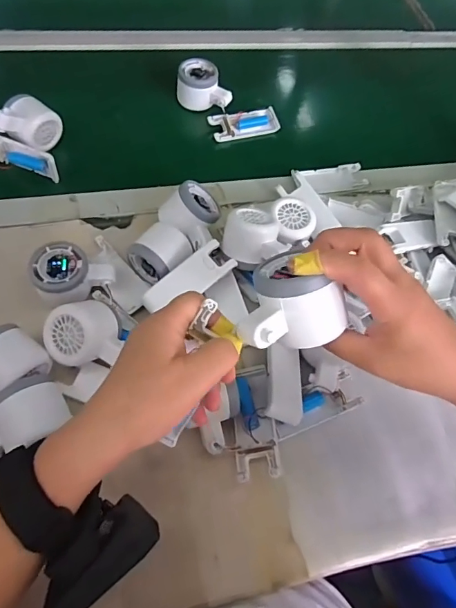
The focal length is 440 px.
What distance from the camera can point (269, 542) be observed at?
1.343 ft

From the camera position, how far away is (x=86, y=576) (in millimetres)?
256

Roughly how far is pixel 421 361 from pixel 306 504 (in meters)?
0.20

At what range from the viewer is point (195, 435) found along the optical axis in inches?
16.72

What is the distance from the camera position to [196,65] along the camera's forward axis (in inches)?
23.79

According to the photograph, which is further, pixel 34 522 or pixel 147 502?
pixel 147 502

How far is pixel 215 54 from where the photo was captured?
0.70m

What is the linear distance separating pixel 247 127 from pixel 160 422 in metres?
0.49

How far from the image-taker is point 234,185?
584 mm

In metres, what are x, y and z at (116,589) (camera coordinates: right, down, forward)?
(-0.092, 0.232, 0.378)

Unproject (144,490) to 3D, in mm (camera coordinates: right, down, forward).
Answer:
(-74, 163, 401)

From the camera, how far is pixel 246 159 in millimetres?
686

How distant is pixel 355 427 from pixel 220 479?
0.14 meters

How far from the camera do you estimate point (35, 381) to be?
410 millimetres

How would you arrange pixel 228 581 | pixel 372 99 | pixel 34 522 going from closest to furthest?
pixel 34 522
pixel 228 581
pixel 372 99

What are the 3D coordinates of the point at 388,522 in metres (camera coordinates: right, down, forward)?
(0.148, 0.200, 0.429)

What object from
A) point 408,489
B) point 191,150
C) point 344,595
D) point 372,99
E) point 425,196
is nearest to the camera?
point 408,489

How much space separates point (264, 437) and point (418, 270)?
0.875 feet

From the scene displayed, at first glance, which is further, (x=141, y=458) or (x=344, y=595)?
(x=344, y=595)

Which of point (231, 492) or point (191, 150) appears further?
point (191, 150)

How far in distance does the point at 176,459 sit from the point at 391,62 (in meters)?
0.74

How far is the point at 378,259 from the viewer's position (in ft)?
0.95

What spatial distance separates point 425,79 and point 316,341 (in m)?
0.66
